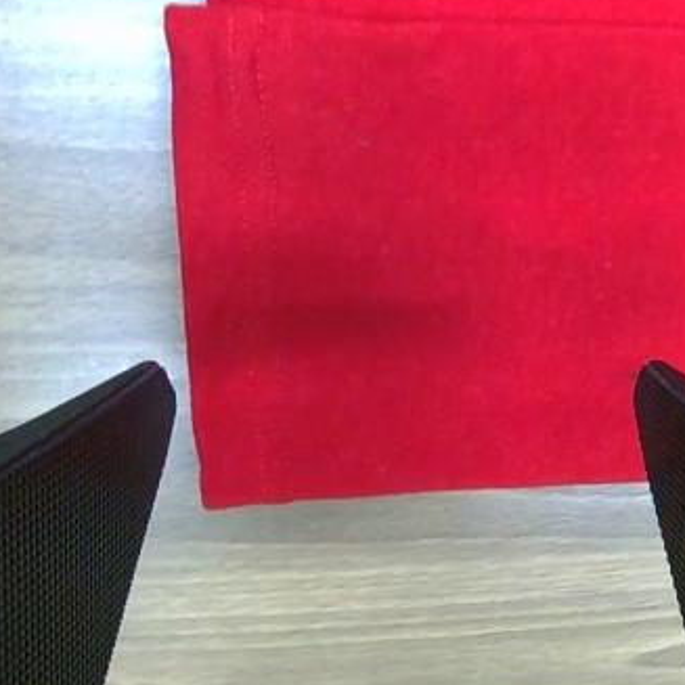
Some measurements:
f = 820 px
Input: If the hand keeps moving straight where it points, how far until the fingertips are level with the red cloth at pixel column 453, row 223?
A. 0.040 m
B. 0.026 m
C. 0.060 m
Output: C
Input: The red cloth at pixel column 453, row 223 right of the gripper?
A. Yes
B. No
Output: A
